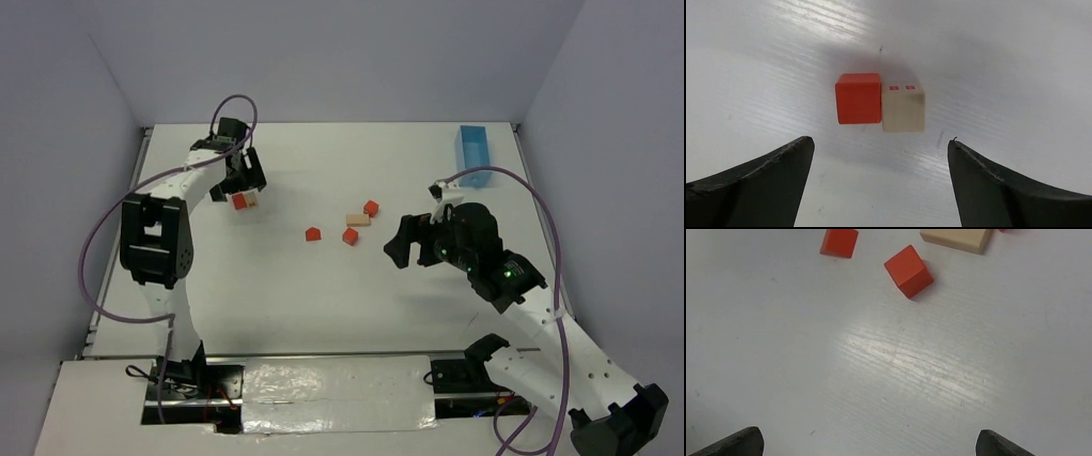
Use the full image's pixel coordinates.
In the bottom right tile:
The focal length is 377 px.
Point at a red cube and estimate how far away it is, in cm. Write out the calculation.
Location: (839, 239)
Opposite edges: (824, 236), (855, 245)
Span in the image = sqrt((855 - 824)**2 + (245 - 236)**2) = 32 px
Actual span ~ 3.3 cm
Depth = focal length * actual span / span in the image = 377 * 3.3 / 32 = 38.9 cm
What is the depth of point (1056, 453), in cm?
29.1
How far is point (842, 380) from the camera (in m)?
0.368
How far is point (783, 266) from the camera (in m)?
0.412
